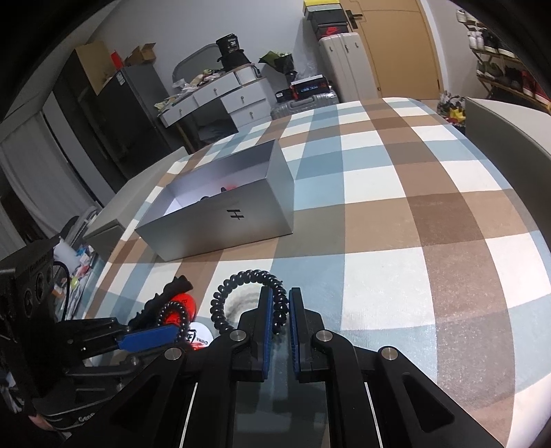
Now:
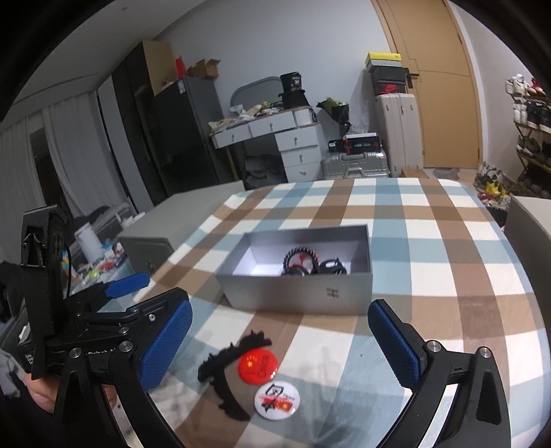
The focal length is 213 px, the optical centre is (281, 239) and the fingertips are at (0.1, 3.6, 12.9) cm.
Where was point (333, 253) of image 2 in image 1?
[248, 178]
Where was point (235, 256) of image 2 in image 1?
[157, 207]
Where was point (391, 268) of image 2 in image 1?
[321, 182]
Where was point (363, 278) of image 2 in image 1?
[254, 186]
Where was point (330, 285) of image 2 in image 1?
[229, 205]
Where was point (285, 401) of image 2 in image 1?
[199, 346]
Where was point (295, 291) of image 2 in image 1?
[204, 222]
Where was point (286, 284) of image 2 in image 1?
[192, 217]
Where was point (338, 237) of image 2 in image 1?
[252, 161]
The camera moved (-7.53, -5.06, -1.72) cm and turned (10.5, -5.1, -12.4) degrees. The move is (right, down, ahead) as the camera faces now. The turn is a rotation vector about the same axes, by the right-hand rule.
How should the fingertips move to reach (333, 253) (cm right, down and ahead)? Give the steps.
Match in image 1: (248, 178)
Lens distortion: small
With the camera's turn undone = (248, 178) rotated by (-10.5, 5.1, 12.4) degrees = (277, 215)
Parallax in x = 277 − 333 = -56 px
Pixels from centre = 277 − 281 = -4 px
Depth = (focal length × move right − pixels from centre × move ahead) ÷ parallax = (213 × (-7.53) − (-4) × (-1.72)) ÷ (-56) = (-1603.89 − 6.88) ÷ (-56) = -1610.77 ÷ (-56) = 28.8 cm
Right of the camera ≈ 7.2 cm
Down from the camera ≈ 1.9 cm
Offset = (right, down, depth) − fingertips = (7.2, 1.9, 28.8) − (0.1, 3.6, 12.9) = (7.1, -1.7, 15.9) cm
Between the fingers? no
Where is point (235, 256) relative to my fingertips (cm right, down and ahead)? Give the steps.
Match in image 1: (157, 207)
Lens distortion: too large to triangulate
Depth by eye ≈ 29.3 cm
Right of the camera ≈ -6.5 cm
Down from the camera ≈ 2.4 cm
Offset = (right, down, depth) − fingertips = (-6.5, 2.4, 29.3) − (0.1, 3.6, 12.9) = (-6.6, -1.2, 16.4) cm
Between the fingers? no
